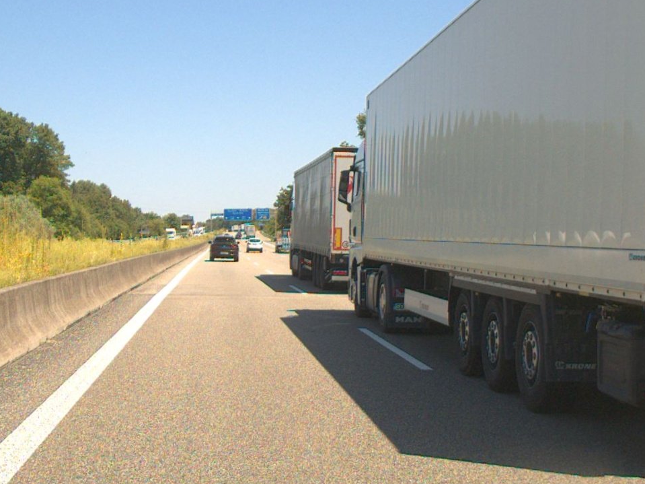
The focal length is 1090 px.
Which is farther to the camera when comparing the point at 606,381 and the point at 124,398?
the point at 124,398

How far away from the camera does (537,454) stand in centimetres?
799

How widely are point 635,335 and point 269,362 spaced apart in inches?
234

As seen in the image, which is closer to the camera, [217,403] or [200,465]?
[200,465]

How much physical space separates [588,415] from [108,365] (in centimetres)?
616

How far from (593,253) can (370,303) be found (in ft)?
38.5

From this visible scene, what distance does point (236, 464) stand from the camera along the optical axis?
7379 mm

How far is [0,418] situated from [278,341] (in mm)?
7494

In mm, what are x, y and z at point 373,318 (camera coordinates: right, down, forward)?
(956, 1388, 20680)

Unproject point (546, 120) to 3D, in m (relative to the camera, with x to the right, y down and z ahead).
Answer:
(1.96, -1.01, 9.68)

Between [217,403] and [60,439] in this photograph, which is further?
[217,403]

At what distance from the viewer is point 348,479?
22.7 feet

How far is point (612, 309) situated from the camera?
27.7 feet

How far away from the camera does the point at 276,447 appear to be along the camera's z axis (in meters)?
7.98

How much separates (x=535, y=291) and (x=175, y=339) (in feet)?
24.8

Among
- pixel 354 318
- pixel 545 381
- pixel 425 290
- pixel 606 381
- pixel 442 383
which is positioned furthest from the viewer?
pixel 354 318

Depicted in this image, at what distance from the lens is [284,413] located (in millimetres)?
9596

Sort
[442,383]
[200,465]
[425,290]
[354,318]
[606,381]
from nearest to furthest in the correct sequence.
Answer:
1. [200,465]
2. [606,381]
3. [442,383]
4. [425,290]
5. [354,318]

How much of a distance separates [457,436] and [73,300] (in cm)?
1257

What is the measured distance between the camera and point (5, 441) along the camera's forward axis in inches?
317

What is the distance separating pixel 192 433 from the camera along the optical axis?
849cm

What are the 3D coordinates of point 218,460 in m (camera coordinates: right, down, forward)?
(-0.72, 1.43, 7.45)

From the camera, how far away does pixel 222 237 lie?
237 ft
